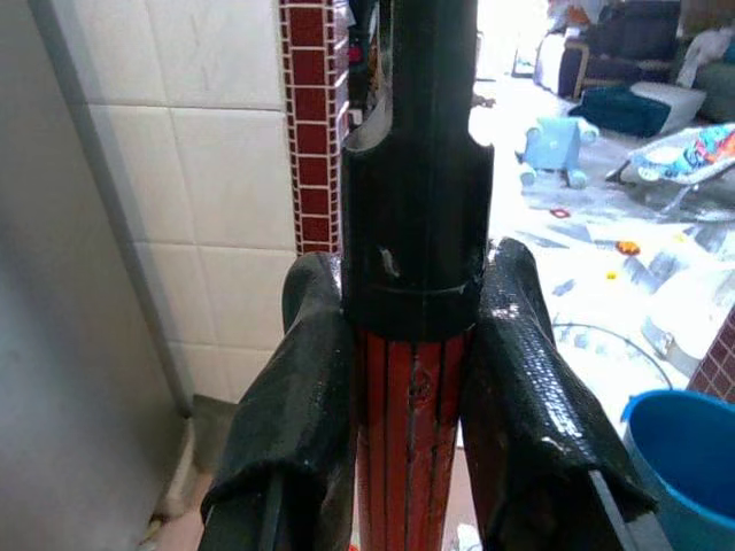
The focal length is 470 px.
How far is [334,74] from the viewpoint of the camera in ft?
2.089

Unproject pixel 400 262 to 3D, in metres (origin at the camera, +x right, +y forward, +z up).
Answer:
(0.004, 0.065, 0.001)

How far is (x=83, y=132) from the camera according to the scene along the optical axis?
28.21 inches

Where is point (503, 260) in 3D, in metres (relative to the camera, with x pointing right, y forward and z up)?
(0.024, 0.086, 0.002)

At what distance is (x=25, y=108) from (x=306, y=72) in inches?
13.10

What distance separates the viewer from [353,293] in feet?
0.238

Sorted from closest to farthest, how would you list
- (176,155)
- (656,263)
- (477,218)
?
(477,218) < (176,155) < (656,263)

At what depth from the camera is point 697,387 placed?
1093 millimetres

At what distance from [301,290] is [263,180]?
672 mm

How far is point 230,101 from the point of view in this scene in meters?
0.671

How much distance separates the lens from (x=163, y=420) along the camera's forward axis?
2.838 ft

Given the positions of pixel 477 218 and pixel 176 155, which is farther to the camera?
pixel 176 155

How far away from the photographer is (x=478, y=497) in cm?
7.0

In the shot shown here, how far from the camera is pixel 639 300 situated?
1476 millimetres

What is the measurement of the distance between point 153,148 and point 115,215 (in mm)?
154

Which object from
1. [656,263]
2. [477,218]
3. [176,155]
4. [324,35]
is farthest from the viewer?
[656,263]

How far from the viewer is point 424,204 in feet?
0.203

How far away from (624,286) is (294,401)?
170.7 centimetres

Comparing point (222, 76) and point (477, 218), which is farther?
point (222, 76)

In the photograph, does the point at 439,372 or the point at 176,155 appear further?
the point at 176,155

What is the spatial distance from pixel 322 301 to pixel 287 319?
0.023 metres

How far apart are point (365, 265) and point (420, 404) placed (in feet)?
0.087

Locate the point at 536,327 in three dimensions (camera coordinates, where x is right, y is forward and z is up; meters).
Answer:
(0.025, 0.071, -0.009)
